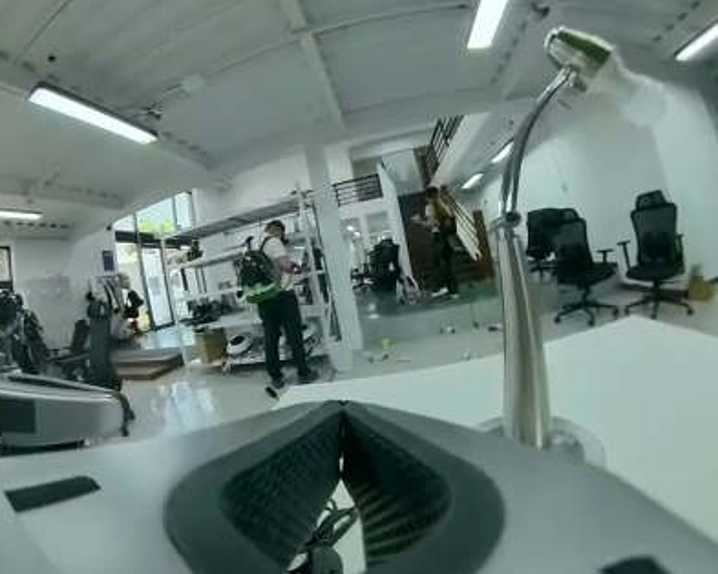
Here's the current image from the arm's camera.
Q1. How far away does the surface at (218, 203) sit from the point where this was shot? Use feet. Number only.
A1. 14.0

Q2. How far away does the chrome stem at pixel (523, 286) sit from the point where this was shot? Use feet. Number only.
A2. 0.7

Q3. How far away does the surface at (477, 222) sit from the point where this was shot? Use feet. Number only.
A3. 15.3

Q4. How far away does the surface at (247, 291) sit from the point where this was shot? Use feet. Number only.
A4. 7.3

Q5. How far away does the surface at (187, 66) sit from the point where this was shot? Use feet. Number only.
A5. 5.2

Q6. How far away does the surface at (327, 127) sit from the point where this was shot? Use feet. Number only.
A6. 9.9

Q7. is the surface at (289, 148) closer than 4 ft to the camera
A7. No

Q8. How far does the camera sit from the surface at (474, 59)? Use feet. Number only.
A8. 7.3

